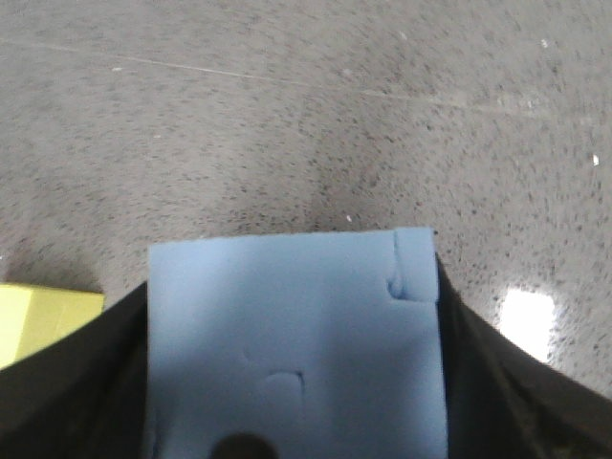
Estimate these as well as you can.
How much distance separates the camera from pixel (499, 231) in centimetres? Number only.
25.2
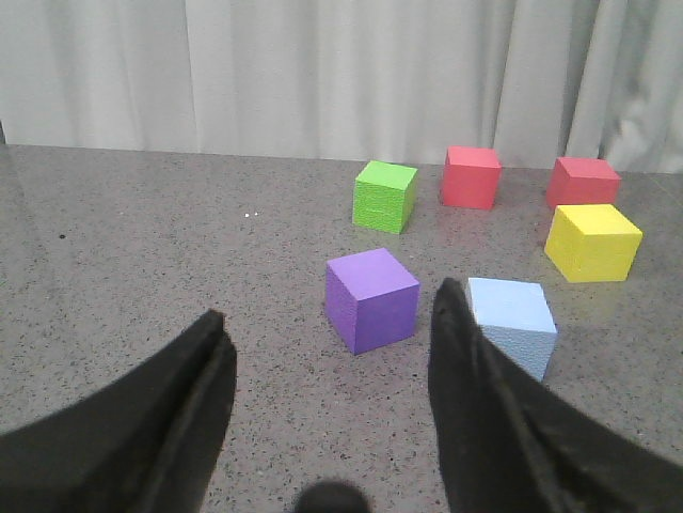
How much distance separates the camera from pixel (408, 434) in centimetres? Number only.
38.2
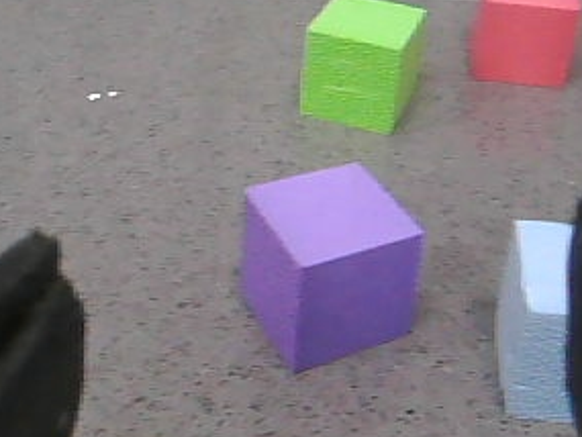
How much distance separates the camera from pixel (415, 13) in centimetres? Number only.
61.6
